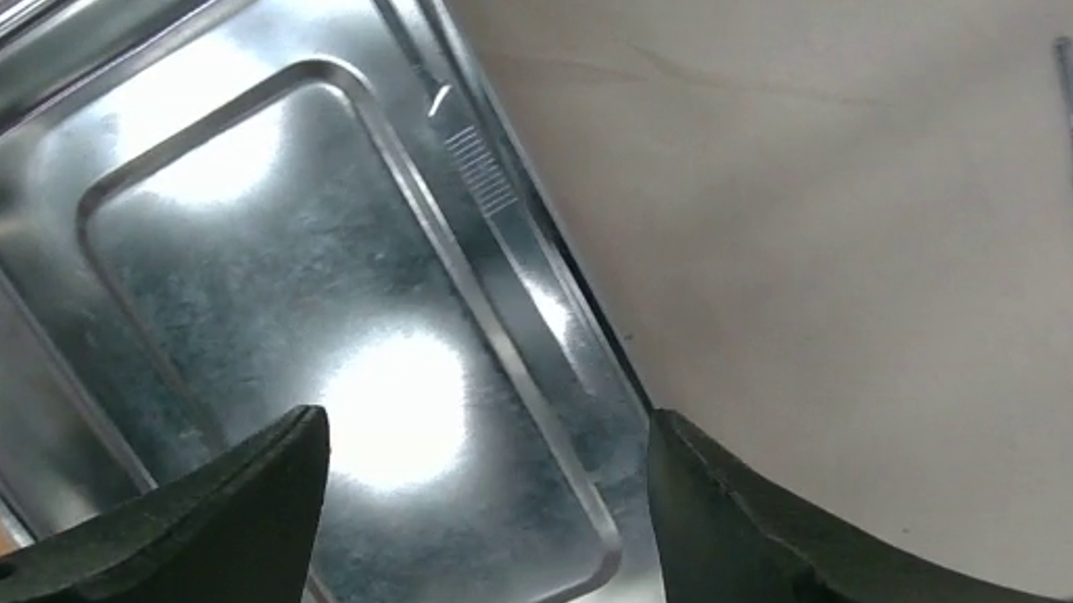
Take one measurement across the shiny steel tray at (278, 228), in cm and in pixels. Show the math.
Actual size ~ 15.9 cm
Edge pixels: (16, 539), (571, 253)
Size in pixels = sqrt((571 - 16)**2 + (539 - 253)**2) = 624 px
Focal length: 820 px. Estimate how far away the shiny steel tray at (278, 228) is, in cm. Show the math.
Depth = focal length * actual size / size in pixels = 820 * 15.9 / 624 = 20.9 cm
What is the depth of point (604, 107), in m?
0.207
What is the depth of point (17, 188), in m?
0.222
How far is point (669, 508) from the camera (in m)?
0.131
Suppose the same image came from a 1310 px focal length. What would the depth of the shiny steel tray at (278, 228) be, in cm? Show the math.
Depth = focal length * actual size / size in pixels = 1310 * 15.9 / 624 = 33.4 cm
